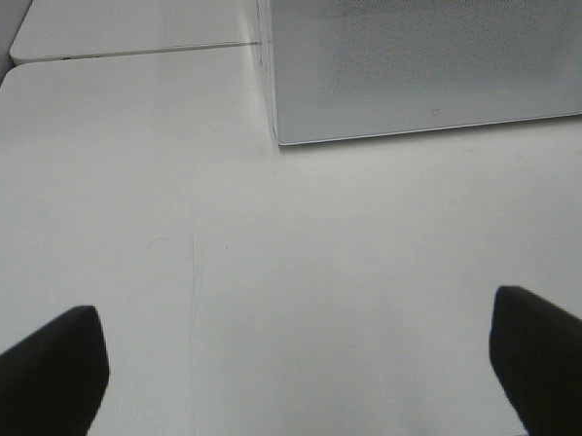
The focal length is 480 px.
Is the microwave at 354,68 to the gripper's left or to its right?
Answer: Looks like right.
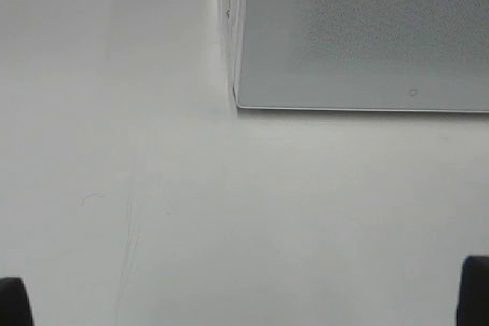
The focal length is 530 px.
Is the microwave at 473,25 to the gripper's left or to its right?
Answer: Looks like right.
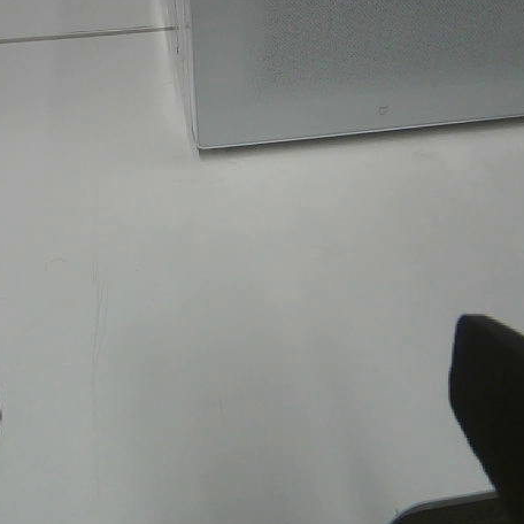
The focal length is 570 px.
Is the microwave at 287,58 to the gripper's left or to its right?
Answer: Looks like right.
